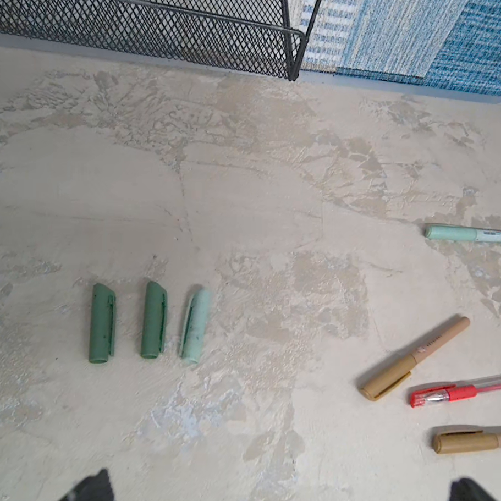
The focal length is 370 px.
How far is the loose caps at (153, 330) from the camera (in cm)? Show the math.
Real size ~ 5.7 cm
Opposite edges: (151, 358), (157, 283)
Size in pixels = sqrt((157 - 151)**2 + (358 - 283)**2) = 75 px
Distance = focal length * real size / size in pixels = 370 * 5.7 / 75 = 28.1 cm
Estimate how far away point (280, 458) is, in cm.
28.4
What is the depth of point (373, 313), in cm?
35.0
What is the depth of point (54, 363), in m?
0.274
